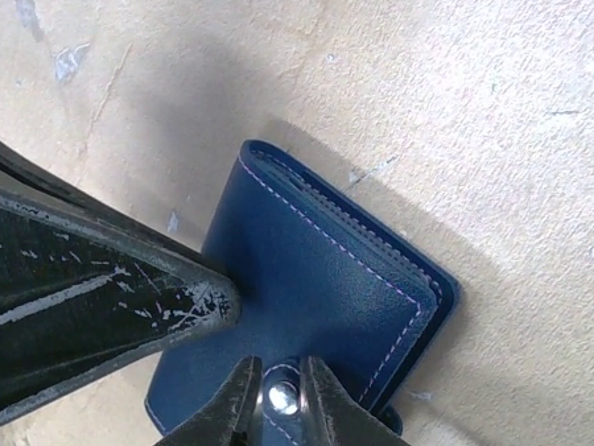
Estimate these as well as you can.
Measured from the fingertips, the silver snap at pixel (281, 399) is 13 millimeters away.
